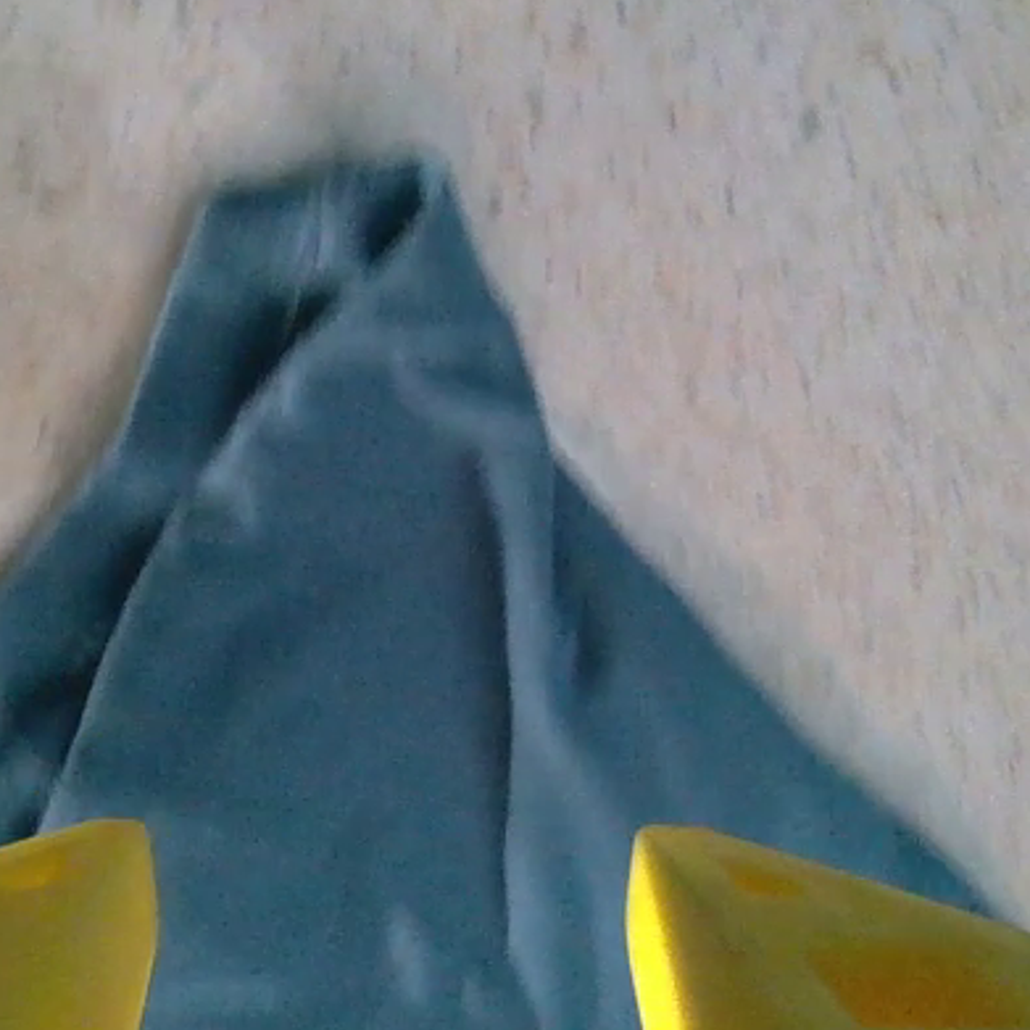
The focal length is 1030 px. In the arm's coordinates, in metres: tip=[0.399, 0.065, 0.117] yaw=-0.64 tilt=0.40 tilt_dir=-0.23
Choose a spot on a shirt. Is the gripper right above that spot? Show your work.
Shirt: pixel (322, 712)
Spot straight below the gripper: (186, 522)
Error right in the picture ~ 0.024 m
Error up in the picture ~ -0.044 m
Picture right, in the arm's axes = (cos(yaw), sin(yaw)) = (cos(-0.64), sin(-0.64)) = (0.802, -0.597)
Picture up, in the arm's axes = (-sin(yaw), cos(yaw)) = (0.597, 0.802)
Move = error right * picture right + error up * picture up = 0.024 * (0.802, -0.597) + (-0.044) * (0.597, 0.802) = (-0.007, -0.050) m
New position = tip + move = (0.399, 0.065) + (-0.007, -0.050) = (0.392, 0.015) m
Length of the move = sqrt((-0.007)**2 + (-0.050)**2) = 0.050 m
Lined up (within 0.02 m)? 0.050 >= 0.02, so no
